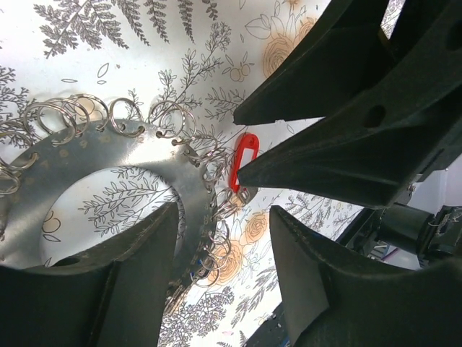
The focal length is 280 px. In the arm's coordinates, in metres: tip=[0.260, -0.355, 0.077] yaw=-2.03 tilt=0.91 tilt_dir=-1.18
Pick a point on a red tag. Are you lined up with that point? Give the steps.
Red tag: at (249, 141)
Spot straight below the gripper: (171, 187)
Offset right in the picture ≈ 0.071 m
Offset up in the picture ≈ 0.025 m
Picture right, in the arm's axes = (cos(yaw), sin(yaw)) = (cos(-2.03), sin(-2.03)) = (-0.443, -0.896)
Picture up, in the arm's axes = (-sin(yaw), cos(yaw)) = (0.896, -0.443)
Move = offset right * picture right + offset up * picture up = 0.071 * (-0.443, -0.896) + 0.025 * (0.896, -0.443) = (-0.009, -0.075) m
Target = tip + move = (0.260, -0.355) + (-0.009, -0.075) = (0.251, -0.430) m
Distance to move = sqrt((-0.009)^2 + (-0.075)^2) = 0.076 m
Lined up (within 0.02 m)? 0.076 >= 0.02, so no
